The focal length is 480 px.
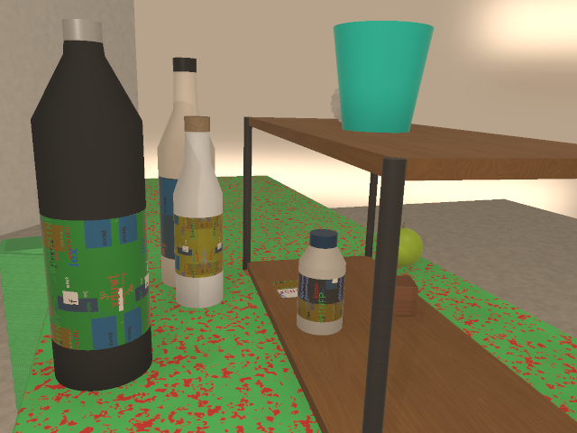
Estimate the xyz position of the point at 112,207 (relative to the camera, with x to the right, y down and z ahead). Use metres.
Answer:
(-0.144, -0.008, 0.396)

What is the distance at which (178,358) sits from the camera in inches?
18.98

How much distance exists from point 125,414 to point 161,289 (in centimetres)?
26.7

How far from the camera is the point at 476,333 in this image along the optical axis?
21.83 inches

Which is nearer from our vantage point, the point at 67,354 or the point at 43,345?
the point at 67,354

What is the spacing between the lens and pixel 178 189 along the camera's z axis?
0.573 metres

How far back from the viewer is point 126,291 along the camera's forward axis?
0.420 metres

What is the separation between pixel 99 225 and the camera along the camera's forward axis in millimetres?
393

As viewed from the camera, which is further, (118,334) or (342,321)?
(342,321)

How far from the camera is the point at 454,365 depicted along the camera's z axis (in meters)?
0.463

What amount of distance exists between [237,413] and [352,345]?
0.479ft

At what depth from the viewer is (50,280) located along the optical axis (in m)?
0.411

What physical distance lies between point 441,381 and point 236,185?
3.476 feet

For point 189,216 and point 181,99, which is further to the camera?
point 181,99

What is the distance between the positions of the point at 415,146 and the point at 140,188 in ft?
0.779

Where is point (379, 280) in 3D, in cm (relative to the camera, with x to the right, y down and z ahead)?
(4.8, 3.4, 25.6)

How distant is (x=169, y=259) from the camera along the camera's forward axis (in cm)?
65.2
